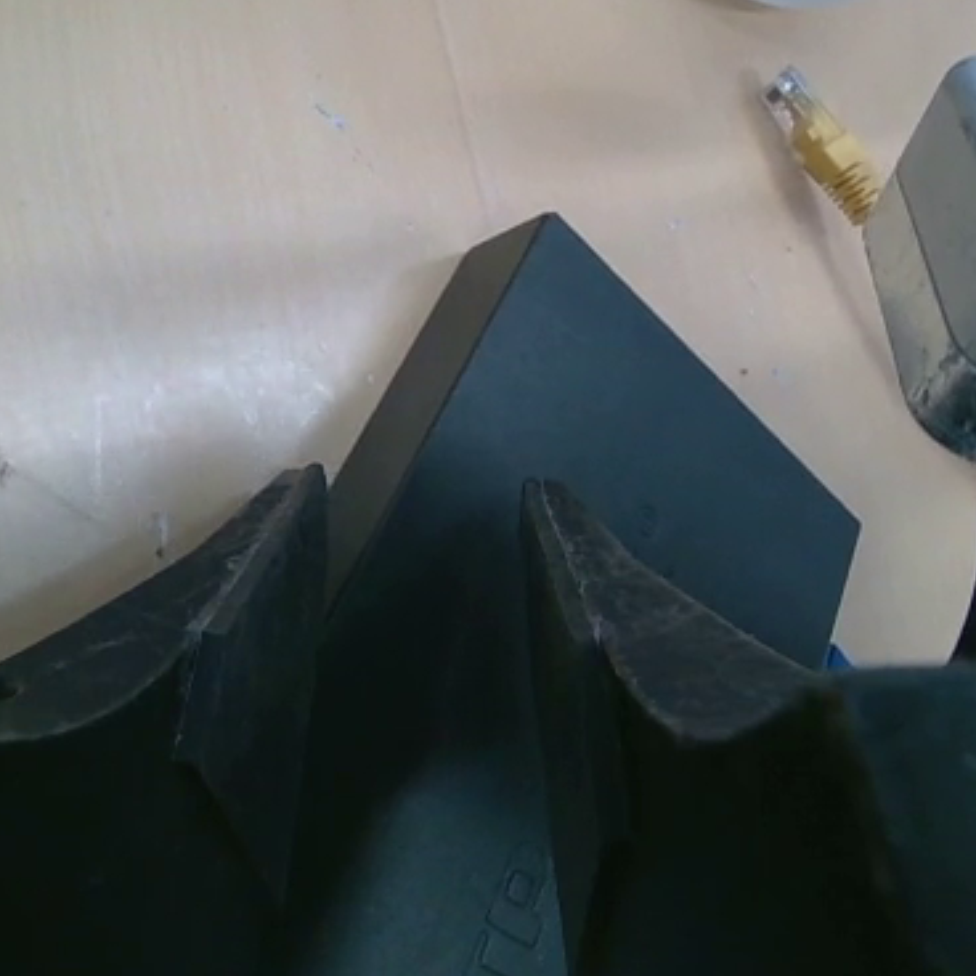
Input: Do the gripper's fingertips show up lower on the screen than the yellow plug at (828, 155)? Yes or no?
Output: yes
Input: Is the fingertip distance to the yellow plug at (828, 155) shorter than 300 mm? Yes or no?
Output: yes
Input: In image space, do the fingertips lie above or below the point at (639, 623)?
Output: above
